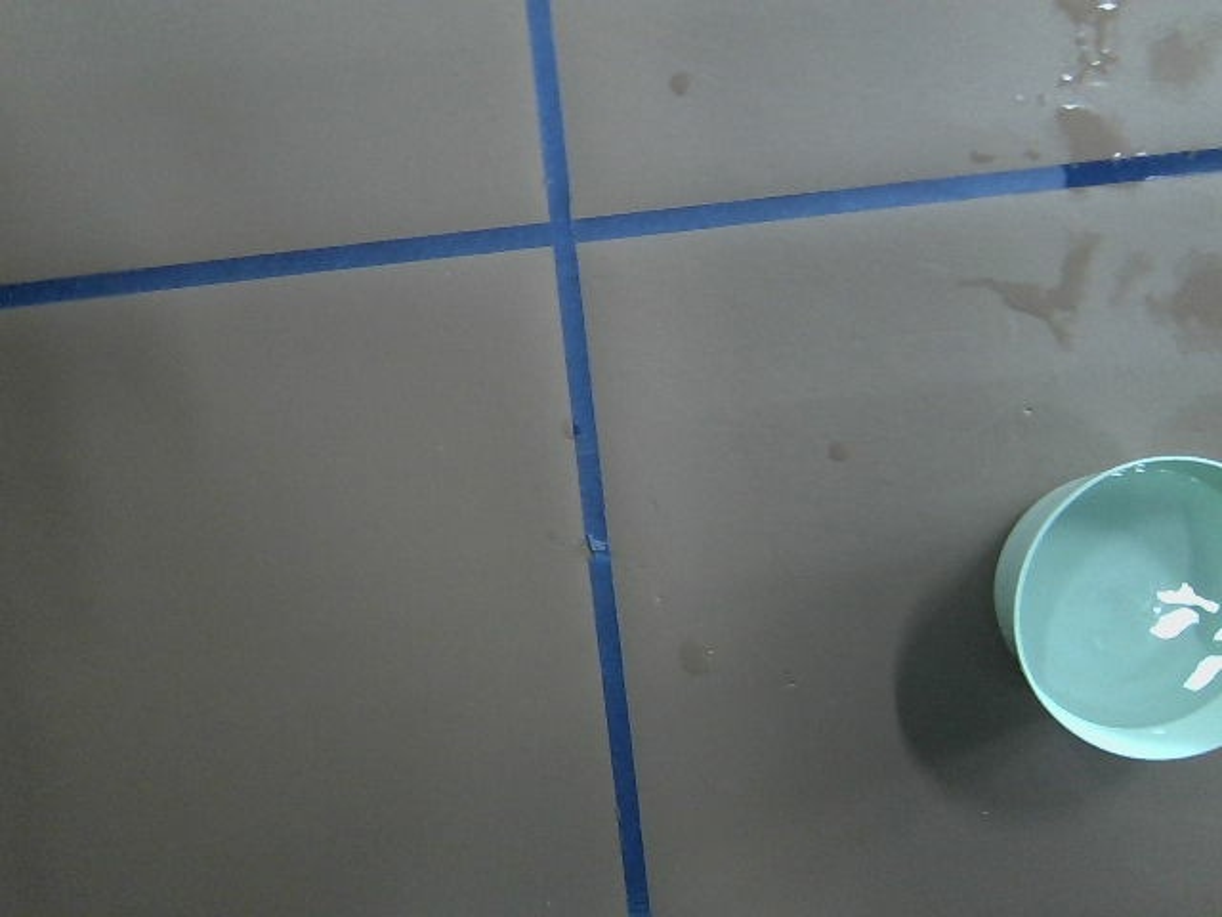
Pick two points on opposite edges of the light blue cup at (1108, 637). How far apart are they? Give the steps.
Real span ≈ 11.3 cm
Endpoints: (1108, 470), (1108, 749)
Apparent span = 749 − 470 = 279 px
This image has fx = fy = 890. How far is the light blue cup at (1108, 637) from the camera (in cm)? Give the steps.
Distance from the camera = focal length × real span ÷ apparent span = 890 × 11.3 ÷ 279 = 36.0 cm
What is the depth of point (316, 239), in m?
0.368
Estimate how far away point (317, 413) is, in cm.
37.3
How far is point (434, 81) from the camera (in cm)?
36.4
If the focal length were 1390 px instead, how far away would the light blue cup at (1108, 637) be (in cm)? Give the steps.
Distance from the camera = focal length × real span ÷ apparent span = 1390 × 11.3 ÷ 279 = 56.3 cm
